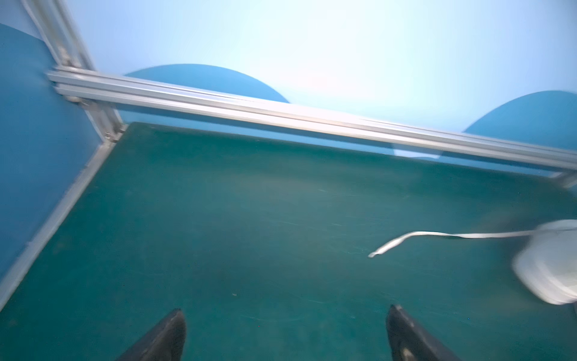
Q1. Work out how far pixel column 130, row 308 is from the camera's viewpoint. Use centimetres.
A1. 22.7 centimetres

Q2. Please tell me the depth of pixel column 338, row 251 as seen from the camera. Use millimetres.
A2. 319 millimetres

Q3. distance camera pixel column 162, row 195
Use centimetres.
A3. 31.6 centimetres

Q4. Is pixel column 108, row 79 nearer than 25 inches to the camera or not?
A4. Yep

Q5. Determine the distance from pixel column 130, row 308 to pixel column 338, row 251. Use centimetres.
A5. 27.7 centimetres

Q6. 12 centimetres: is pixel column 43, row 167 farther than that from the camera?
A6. Yep

